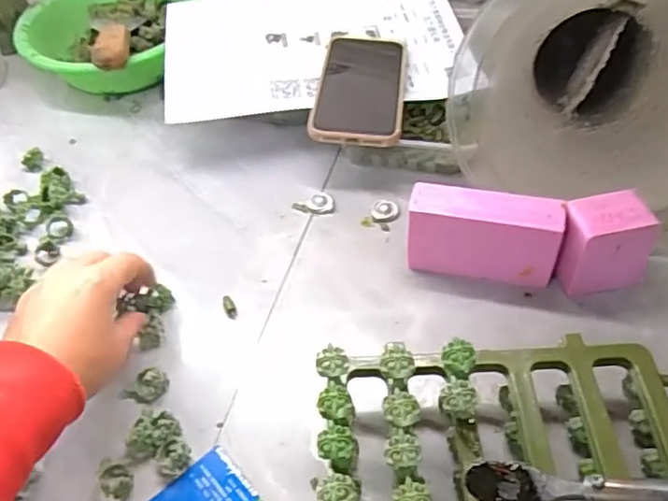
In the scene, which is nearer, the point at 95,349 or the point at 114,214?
the point at 95,349

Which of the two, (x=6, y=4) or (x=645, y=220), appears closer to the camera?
(x=645, y=220)

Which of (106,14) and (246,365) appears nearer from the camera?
(246,365)

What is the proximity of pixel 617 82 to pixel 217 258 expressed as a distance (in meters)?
0.413

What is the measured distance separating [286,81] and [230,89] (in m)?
0.054

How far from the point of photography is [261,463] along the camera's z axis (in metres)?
0.394

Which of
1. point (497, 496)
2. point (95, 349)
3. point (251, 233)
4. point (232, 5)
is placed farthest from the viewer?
point (232, 5)

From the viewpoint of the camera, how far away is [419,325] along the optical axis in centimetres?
45.9

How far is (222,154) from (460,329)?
0.292 meters

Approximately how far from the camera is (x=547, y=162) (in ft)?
1.679

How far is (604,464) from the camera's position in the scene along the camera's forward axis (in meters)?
0.341

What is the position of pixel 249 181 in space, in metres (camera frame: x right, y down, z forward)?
(-0.079, -0.065, 0.573)

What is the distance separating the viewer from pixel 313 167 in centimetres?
57.8

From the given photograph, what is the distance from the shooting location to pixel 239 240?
0.523m

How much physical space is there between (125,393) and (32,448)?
12.5 centimetres

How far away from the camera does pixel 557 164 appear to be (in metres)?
0.512

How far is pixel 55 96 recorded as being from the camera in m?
0.683

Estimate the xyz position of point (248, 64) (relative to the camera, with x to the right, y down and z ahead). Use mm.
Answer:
(-84, -182, 595)

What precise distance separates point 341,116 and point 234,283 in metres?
0.171

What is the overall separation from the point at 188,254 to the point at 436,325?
215 mm

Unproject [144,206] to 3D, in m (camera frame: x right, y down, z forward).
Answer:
(-0.173, -0.041, 0.556)

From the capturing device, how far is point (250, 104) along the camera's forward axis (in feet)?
1.849

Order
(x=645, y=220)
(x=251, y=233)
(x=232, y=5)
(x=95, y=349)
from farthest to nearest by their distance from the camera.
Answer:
(x=232, y=5)
(x=251, y=233)
(x=645, y=220)
(x=95, y=349)
